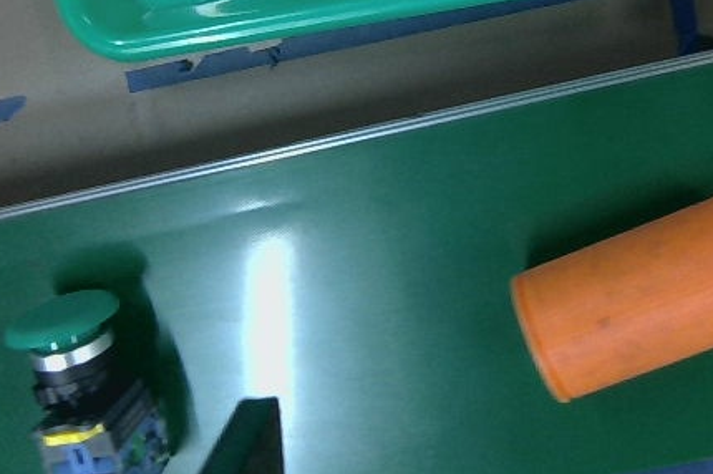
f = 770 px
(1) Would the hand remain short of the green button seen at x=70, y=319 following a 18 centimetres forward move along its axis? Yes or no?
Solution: No
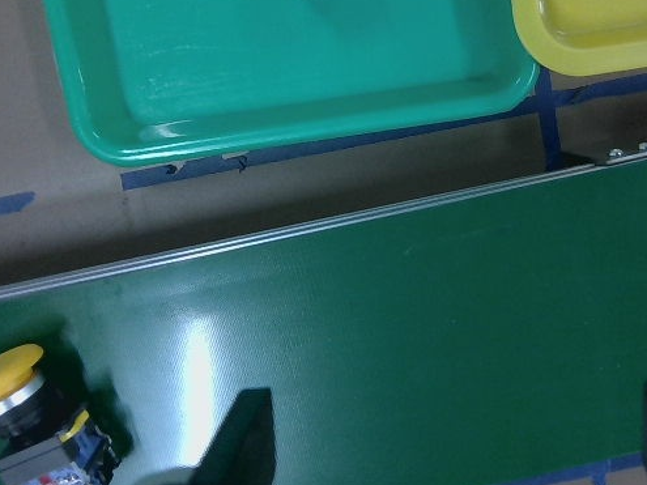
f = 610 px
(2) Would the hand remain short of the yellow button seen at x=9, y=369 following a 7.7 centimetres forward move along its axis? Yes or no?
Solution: Yes
